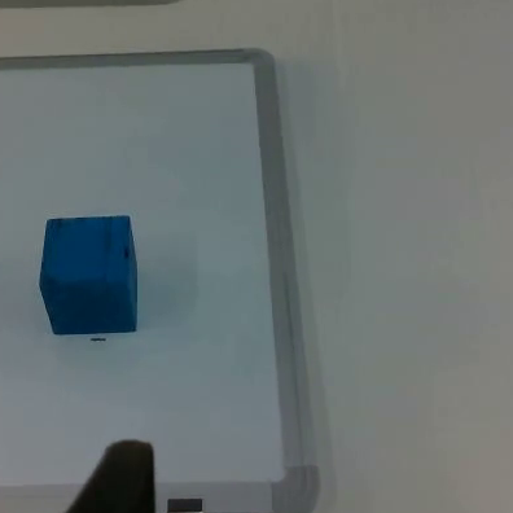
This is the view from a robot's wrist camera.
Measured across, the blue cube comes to five centimetres.
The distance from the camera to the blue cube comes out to forty-three centimetres.
